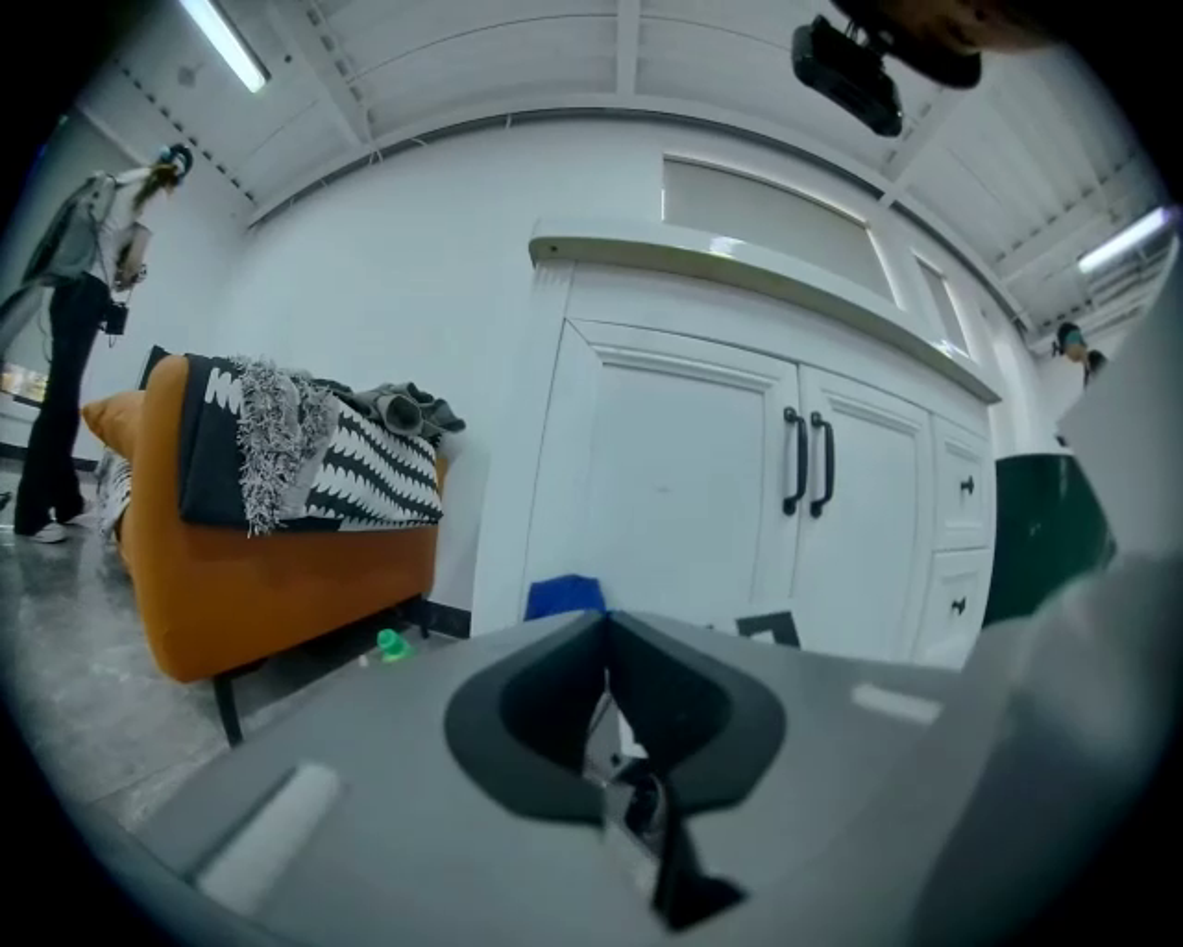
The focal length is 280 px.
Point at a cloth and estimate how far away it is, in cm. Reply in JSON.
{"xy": [564, 598], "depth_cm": 22.9}
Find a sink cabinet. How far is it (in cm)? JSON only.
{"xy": [684, 483], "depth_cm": 27.4}
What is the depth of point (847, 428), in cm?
28.2
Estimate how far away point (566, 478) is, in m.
0.271
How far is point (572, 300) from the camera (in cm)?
29.3
